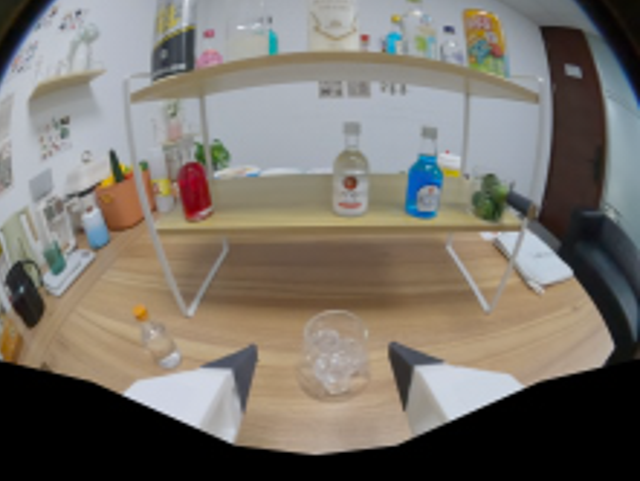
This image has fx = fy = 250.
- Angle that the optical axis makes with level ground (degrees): 31
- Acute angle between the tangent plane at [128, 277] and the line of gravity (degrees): 90
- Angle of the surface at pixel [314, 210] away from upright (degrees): 90
